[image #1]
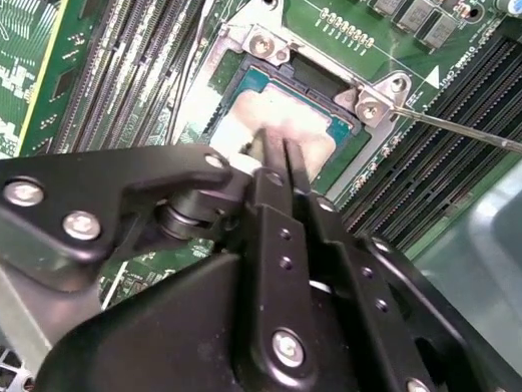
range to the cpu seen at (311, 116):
14.9cm
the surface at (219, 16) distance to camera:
13.5cm
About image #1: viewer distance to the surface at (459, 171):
16.7cm
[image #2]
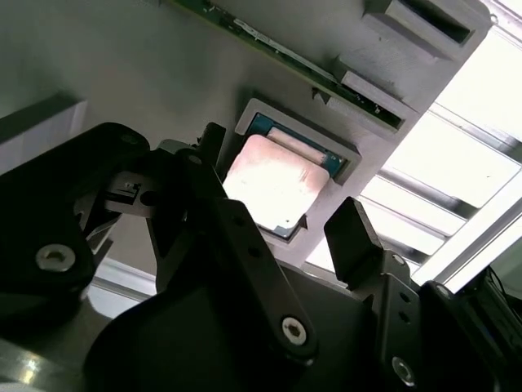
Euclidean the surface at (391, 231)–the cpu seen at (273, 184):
8.8cm
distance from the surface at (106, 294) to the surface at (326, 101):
20.1cm
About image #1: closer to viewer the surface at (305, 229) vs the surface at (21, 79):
the surface at (305, 229)
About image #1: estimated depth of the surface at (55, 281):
6.4cm
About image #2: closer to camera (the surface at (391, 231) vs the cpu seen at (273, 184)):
the cpu seen at (273, 184)
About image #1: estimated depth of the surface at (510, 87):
14.7cm
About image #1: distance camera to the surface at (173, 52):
14.1cm
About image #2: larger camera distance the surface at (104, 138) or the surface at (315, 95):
the surface at (315, 95)
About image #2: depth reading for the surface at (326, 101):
12.6cm
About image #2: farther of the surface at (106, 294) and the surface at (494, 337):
the surface at (494, 337)
